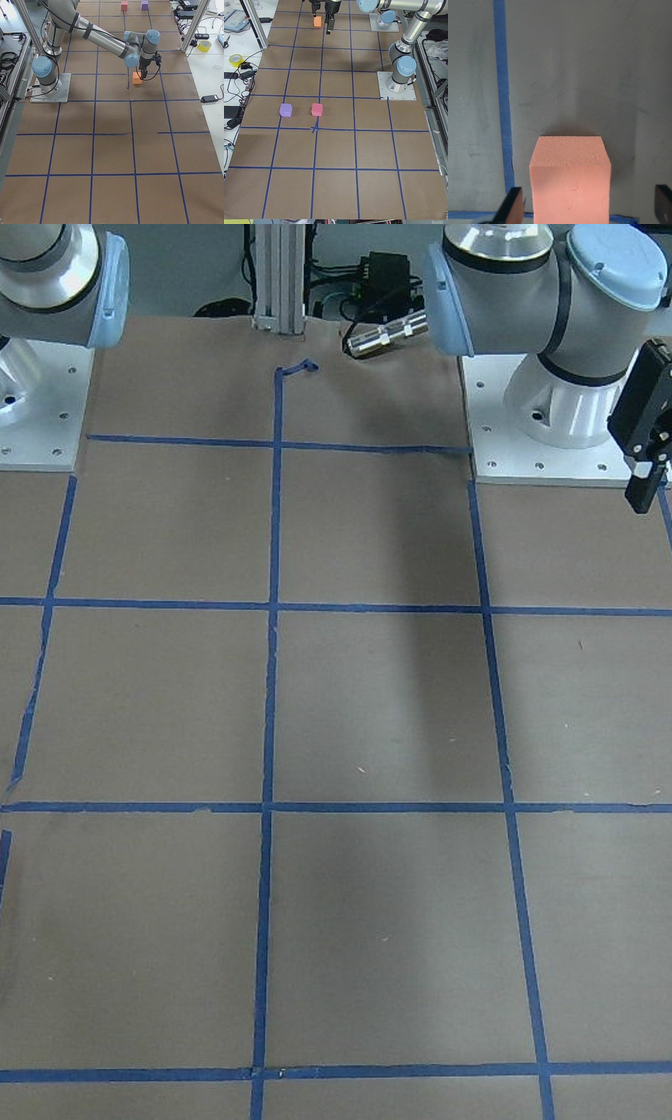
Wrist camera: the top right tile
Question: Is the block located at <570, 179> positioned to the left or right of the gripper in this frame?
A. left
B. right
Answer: A.

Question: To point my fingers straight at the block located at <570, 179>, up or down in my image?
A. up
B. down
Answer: A.

